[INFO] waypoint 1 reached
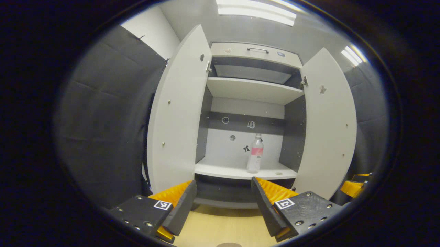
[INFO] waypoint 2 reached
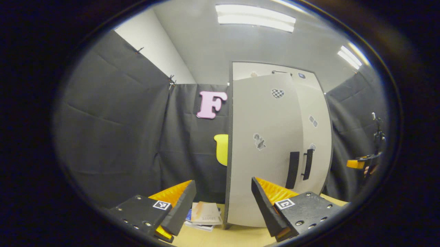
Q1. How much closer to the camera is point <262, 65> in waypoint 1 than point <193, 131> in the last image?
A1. 414 millimetres

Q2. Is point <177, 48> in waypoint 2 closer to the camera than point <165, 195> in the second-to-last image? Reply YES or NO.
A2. NO

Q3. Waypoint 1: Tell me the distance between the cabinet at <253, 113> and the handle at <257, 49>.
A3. 428 millimetres

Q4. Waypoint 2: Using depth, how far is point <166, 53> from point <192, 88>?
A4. 730 millimetres

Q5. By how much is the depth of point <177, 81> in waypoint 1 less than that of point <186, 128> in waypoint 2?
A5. 664 millimetres

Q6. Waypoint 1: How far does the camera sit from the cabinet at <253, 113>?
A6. 653 millimetres

